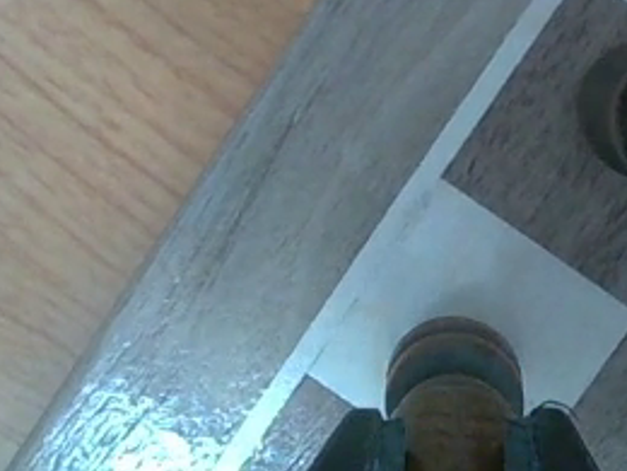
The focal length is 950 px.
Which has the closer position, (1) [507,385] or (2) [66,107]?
(1) [507,385]

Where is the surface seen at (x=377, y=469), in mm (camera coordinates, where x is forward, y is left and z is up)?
(76, -5, -18)

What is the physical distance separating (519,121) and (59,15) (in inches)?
3.02

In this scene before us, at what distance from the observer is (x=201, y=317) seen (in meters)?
0.127

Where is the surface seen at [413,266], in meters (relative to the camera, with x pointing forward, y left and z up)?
(0.119, -0.013, -0.004)

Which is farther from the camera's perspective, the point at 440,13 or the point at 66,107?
the point at 66,107

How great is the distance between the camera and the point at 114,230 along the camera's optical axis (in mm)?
154

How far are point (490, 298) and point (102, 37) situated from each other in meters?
0.074

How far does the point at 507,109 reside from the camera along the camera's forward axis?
0.113m

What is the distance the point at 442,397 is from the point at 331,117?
38 mm

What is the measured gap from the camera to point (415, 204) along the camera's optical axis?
11.8 cm

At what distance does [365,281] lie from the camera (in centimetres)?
12.1

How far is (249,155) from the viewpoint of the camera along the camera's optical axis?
122 millimetres

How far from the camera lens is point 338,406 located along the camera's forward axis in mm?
125

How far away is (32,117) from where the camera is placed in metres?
0.154

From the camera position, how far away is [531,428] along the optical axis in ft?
0.271

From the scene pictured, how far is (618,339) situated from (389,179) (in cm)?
3.5

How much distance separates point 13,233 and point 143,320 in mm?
40

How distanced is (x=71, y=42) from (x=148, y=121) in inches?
0.68

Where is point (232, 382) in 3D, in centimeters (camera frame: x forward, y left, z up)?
(12.7, 1.0, -1.9)

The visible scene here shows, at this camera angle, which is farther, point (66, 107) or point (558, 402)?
point (66, 107)
